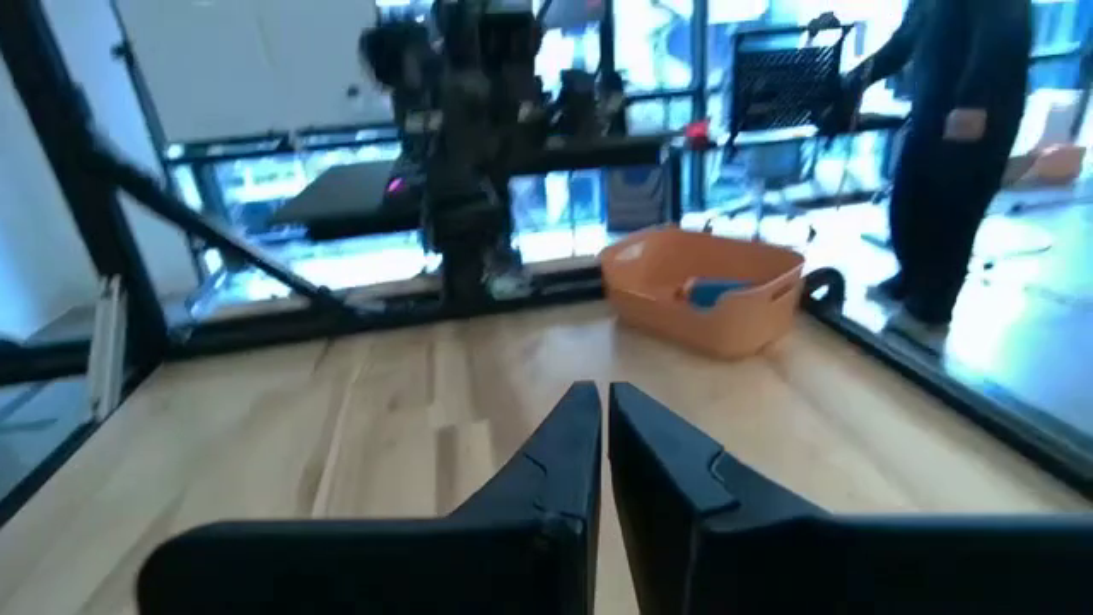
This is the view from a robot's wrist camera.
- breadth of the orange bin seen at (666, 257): 20.0 cm
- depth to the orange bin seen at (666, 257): 69.0 cm
